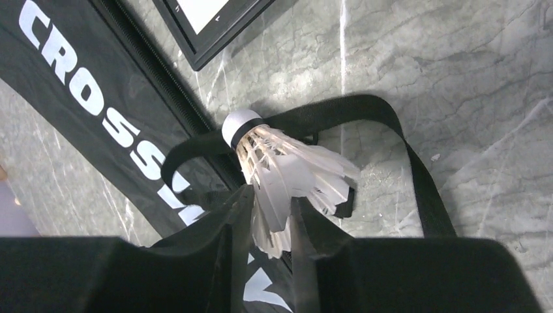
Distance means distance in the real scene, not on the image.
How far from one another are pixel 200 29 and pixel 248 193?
3.75 inches

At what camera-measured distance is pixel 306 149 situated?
14.4 cm

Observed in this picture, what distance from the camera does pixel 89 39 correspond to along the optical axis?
22.6cm

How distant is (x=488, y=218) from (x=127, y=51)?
25.2 centimetres

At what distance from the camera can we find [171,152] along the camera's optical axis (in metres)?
0.233

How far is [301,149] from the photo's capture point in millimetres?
143

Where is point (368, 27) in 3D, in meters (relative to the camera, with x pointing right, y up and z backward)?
(0.041, 0.061, -0.134)

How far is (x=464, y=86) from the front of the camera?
0.406ft

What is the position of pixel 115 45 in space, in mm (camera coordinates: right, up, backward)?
(-126, 83, -212)

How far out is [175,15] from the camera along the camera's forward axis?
16.1 centimetres

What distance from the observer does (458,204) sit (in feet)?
0.473

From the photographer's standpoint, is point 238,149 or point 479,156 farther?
point 238,149

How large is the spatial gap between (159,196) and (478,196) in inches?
10.02

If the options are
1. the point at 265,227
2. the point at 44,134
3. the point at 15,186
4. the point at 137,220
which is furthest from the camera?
the point at 15,186

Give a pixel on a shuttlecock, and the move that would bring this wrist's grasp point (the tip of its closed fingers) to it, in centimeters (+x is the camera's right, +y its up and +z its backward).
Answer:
(287, 173), offset (0.8, 1.0, 1.2)

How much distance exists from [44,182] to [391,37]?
1.726ft

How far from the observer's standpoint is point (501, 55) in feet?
0.374

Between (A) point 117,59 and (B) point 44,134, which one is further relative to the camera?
(B) point 44,134
